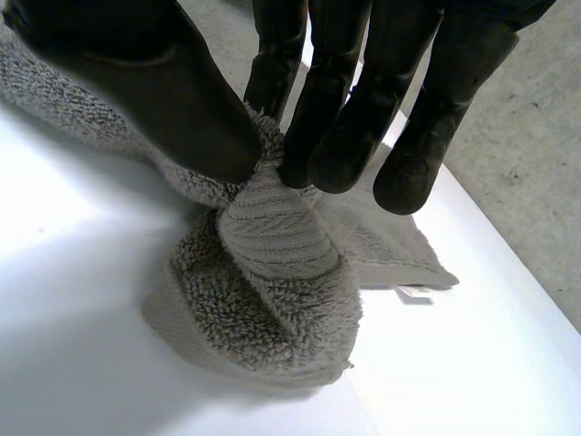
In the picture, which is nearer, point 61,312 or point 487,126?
point 61,312

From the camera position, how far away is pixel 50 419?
11.4 centimetres

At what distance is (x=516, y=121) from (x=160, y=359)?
0.664 meters

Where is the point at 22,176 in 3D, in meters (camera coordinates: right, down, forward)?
(-0.115, -0.018, 0.152)

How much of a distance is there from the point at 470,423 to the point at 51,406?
0.807ft

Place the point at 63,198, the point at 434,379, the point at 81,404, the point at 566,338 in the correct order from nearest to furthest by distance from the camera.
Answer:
the point at 81,404, the point at 63,198, the point at 434,379, the point at 566,338

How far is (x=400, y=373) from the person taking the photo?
8.98 inches

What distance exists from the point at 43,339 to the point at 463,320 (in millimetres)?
320

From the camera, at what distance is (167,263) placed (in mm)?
164

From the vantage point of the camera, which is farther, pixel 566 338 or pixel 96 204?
pixel 566 338

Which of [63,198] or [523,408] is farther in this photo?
[523,408]

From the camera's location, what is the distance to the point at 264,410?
0.159 metres

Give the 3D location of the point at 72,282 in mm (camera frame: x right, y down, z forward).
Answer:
(-85, 25, 140)

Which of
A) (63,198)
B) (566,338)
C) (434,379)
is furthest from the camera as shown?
(566,338)

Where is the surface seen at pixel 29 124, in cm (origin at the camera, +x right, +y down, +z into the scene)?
(-12.4, -4.5, 17.0)

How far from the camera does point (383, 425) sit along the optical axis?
0.194 m

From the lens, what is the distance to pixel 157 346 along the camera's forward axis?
0.478ft

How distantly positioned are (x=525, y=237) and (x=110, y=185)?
648 mm

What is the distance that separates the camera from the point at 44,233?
14.4 centimetres

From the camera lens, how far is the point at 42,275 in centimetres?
13.5

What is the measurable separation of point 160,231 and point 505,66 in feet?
2.160

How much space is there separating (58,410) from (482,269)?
465 millimetres

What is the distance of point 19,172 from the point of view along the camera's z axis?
0.152 metres
